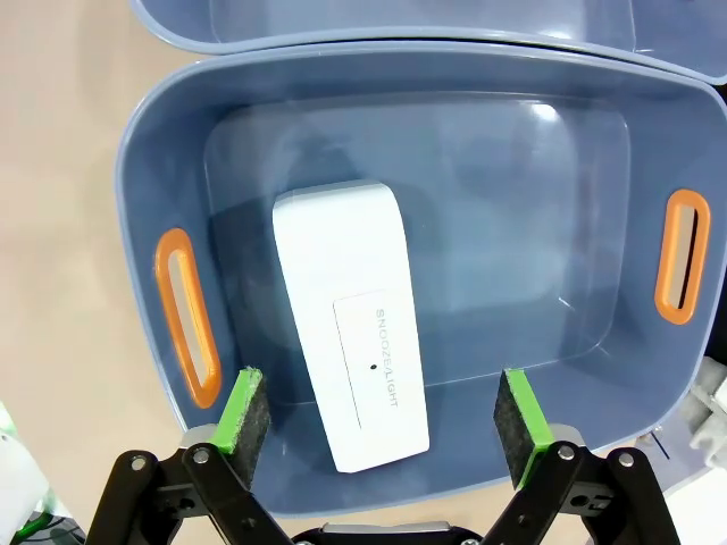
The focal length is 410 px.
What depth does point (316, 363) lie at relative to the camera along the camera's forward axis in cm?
16.1

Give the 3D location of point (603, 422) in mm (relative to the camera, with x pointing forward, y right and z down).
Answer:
(209, 144, 85)

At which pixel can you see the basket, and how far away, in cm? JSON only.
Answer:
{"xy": [164, 170], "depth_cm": 14.8}

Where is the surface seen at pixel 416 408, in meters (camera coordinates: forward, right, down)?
(0.177, 0.023, 0.057)

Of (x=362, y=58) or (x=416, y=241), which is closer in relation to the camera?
(x=362, y=58)

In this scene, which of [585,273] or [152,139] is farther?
[585,273]

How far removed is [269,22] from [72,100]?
0.415ft

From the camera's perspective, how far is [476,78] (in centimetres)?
17.1

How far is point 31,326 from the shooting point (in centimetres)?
22.6

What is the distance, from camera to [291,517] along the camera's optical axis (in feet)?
0.58

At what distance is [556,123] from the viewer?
0.699ft

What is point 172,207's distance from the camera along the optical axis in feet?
0.52

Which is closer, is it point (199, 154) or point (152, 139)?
point (152, 139)

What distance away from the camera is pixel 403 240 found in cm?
15.0

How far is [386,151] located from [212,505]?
0.19m

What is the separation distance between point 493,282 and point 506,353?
0.177ft

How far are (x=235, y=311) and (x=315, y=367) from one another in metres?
0.09

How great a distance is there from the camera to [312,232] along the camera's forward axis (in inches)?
5.68
